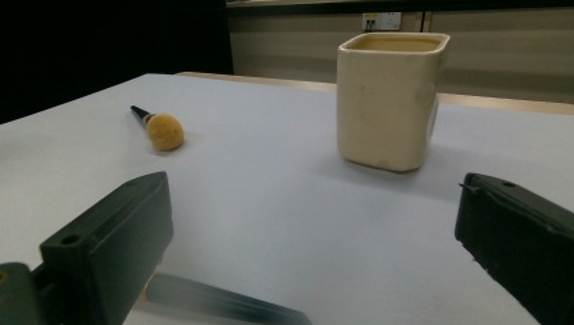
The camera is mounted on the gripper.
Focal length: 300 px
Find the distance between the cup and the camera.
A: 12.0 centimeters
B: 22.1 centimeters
B
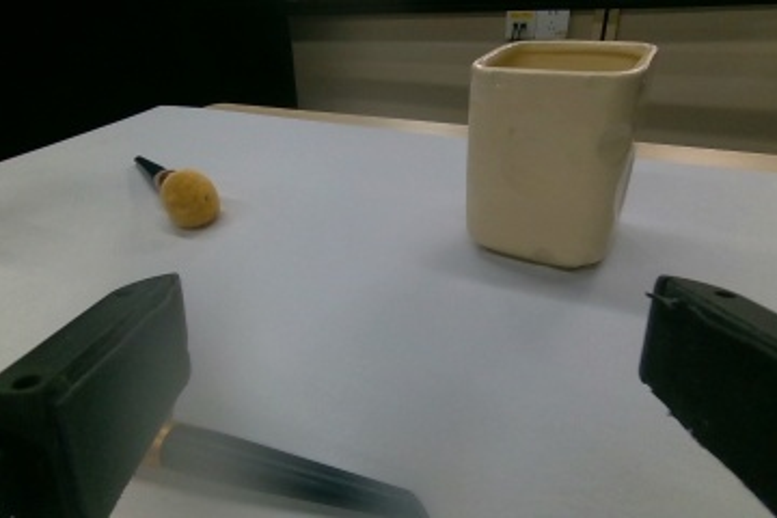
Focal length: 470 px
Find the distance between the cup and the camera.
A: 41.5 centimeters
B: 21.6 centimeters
B
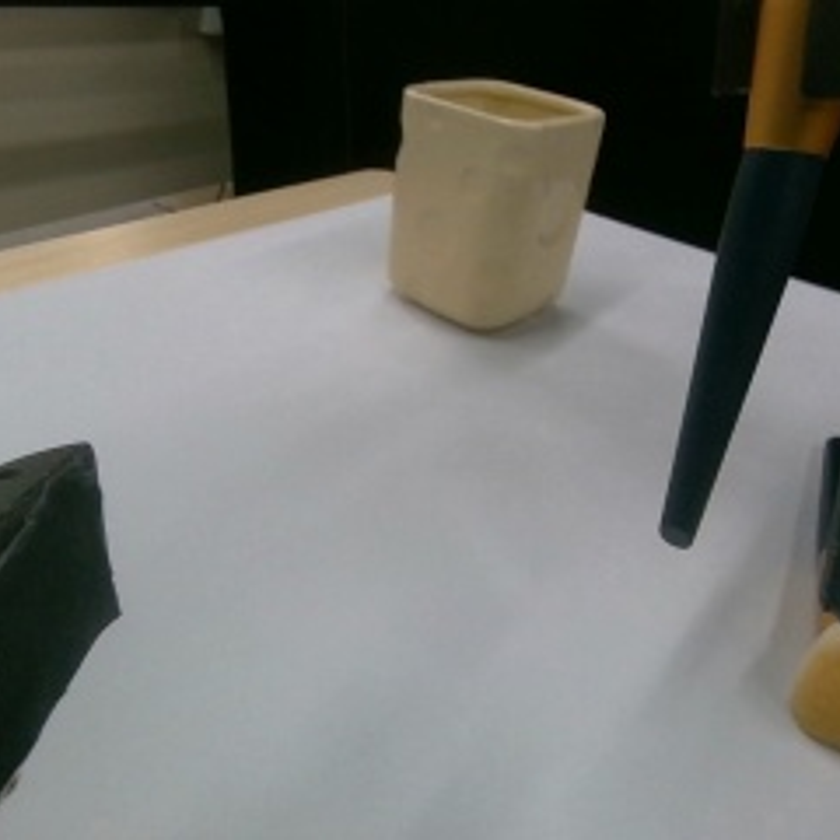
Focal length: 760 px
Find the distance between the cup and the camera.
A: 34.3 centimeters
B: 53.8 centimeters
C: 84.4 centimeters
A
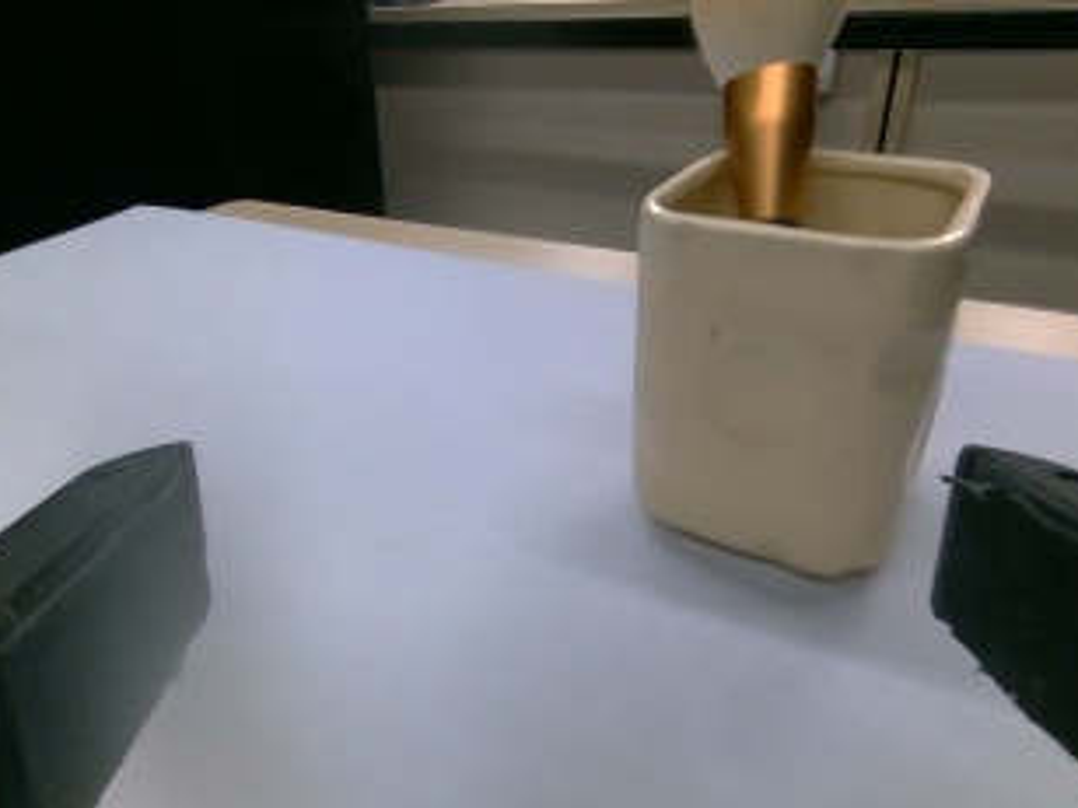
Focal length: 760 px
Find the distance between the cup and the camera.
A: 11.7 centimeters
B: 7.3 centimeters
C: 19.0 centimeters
C
